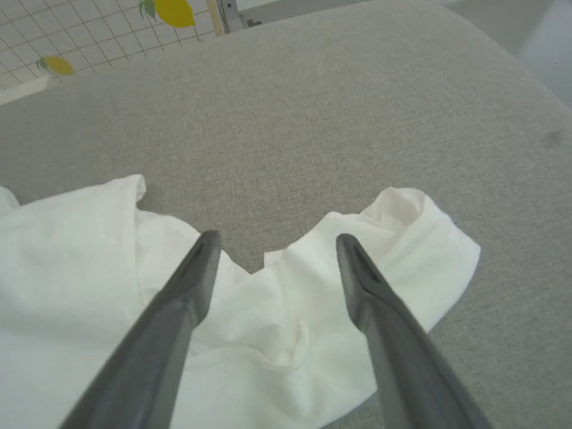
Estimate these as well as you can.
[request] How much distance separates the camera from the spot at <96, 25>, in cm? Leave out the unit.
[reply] 65.6
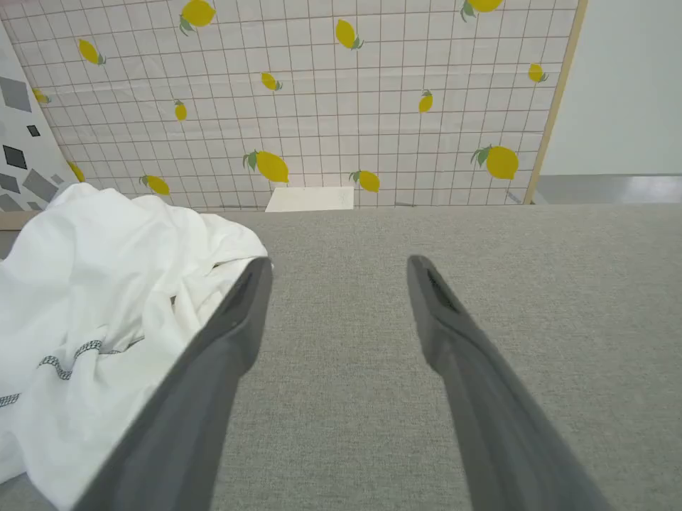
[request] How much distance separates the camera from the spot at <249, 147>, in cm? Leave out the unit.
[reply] 89.1
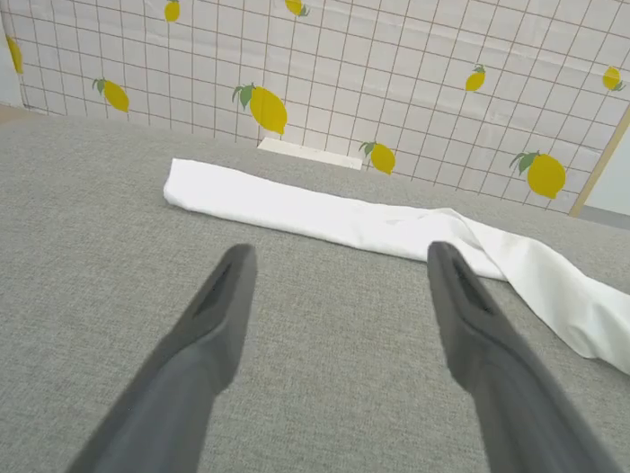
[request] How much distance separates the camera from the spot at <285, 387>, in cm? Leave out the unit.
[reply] 20.8
